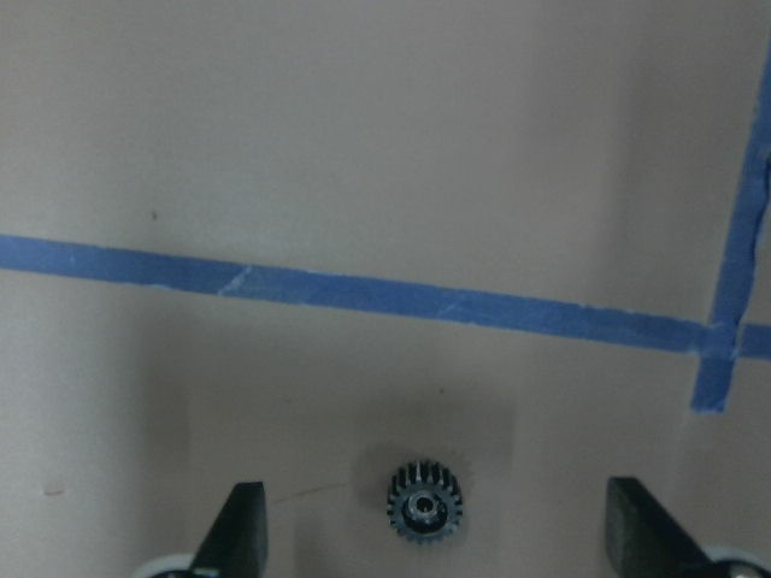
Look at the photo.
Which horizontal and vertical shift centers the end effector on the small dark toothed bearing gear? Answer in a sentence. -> You point straight at the small dark toothed bearing gear after moving 0.2 centimeters to the left and 0.1 centimeters down.
